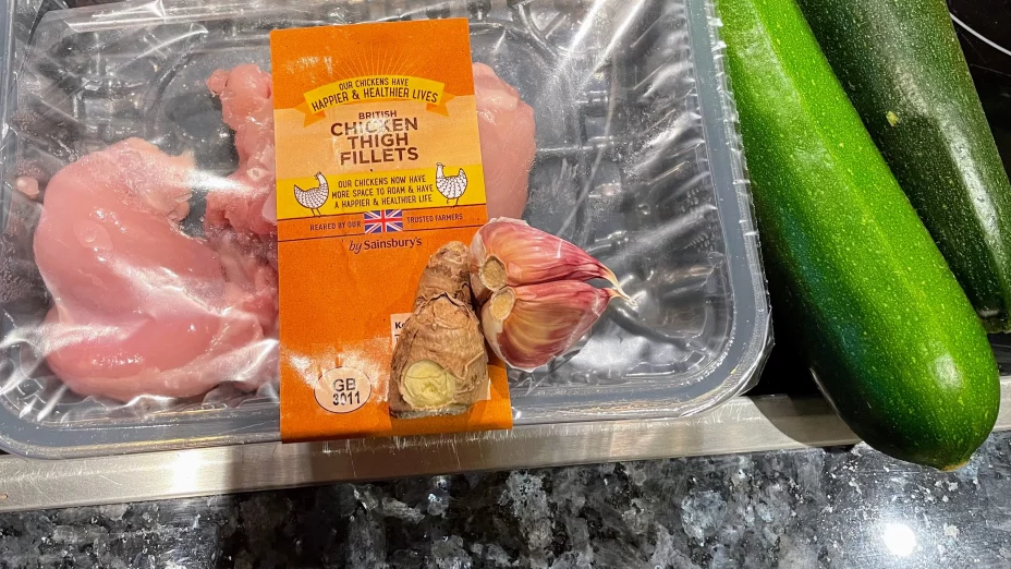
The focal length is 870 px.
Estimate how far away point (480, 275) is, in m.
0.251
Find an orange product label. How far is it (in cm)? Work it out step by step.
Pixel: (378, 230)
Endpoints: (368, 25), (385, 434)
Size in pixels = sqrt((385 - 368)^2 + (434 - 25)^2) = 409 px
Real size: about 12.6 cm
Distance from the camera = focal length * real size / size in pixels = 870 * 12.6 / 409 = 26.8 cm
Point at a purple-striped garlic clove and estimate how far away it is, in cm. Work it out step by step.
Pixel: (526, 258)
Endpoints: (469, 253), (614, 275)
Size in pixels = sqrt((614 - 469)^2 + (275 - 253)^2) = 147 px
Real size: about 4.3 cm
Distance from the camera = focal length * real size / size in pixels = 870 * 4.3 / 147 = 25.4 cm
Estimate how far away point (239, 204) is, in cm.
27.8
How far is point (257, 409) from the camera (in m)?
0.261
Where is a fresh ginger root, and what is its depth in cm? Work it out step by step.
Pixel: (438, 342)
Endpoints: (427, 414), (453, 242)
Size in pixels = sqrt((453 - 427)^2 + (414 - 242)^2) = 174 px
Real size: about 4.9 cm
Distance from the camera = focal length * real size / size in pixels = 870 * 4.9 / 174 = 24.5 cm
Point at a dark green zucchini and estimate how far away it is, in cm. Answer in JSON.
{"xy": [824, 178], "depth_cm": 28.7}
